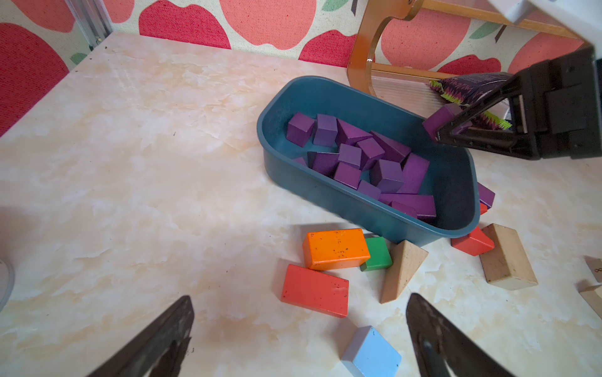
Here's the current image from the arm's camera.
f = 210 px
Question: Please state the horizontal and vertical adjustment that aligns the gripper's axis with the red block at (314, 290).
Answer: Move the gripper 1.6 centimetres to the right and 7.9 centimetres down.

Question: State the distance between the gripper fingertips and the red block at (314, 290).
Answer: Around 10.5 centimetres to the red block at (314, 290).

